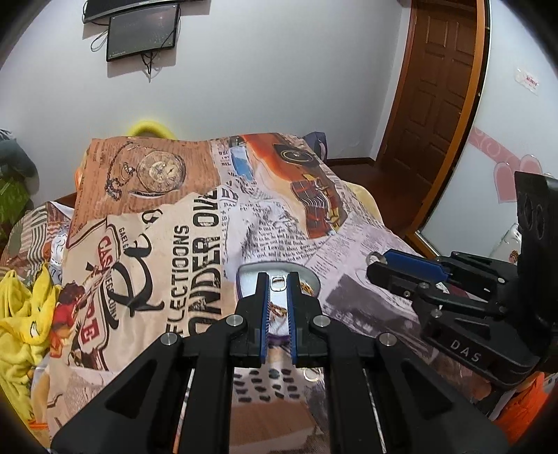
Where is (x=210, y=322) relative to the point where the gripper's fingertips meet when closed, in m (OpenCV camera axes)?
(-0.077, 0.073, 0.081)

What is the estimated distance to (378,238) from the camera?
1.214ft

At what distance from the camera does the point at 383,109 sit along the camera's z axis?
176.4cm

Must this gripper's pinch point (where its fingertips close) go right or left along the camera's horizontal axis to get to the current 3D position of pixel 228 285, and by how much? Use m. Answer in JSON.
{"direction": "left", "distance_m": 0.065}

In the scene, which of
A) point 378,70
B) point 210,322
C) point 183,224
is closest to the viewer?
point 210,322

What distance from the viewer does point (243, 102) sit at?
1.221 metres

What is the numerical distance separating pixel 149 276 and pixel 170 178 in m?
0.317

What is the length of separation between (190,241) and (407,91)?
2.164 metres

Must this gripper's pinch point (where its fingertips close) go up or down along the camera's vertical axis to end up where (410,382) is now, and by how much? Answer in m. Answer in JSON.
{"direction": "down", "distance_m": 0.019}

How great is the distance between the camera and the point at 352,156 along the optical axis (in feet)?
6.679

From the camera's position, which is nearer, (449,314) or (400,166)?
(449,314)

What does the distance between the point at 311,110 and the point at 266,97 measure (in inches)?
15.62

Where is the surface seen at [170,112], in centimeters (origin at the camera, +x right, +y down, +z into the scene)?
(-66.0, -67.6, 103.6)

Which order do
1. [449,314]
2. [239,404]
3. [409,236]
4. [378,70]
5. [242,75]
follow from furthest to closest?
[378,70] → [409,236] → [242,75] → [239,404] → [449,314]

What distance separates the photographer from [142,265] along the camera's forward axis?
9.18 inches

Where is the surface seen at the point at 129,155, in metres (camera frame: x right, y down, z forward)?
(-0.387, -0.177, 0.432)

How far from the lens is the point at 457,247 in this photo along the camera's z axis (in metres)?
0.944

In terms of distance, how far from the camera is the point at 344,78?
1382mm

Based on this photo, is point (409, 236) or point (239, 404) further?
point (409, 236)

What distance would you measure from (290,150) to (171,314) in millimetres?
626

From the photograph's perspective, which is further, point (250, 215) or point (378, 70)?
point (378, 70)

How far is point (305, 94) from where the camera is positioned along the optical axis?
136.1cm

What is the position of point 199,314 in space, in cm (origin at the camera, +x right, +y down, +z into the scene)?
(-8.8, 9.7, 20.7)

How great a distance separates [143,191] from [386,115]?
7.191 ft

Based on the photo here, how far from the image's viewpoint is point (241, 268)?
250 mm

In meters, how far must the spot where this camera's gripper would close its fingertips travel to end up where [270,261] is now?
0.136

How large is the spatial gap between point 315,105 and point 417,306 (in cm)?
167.9
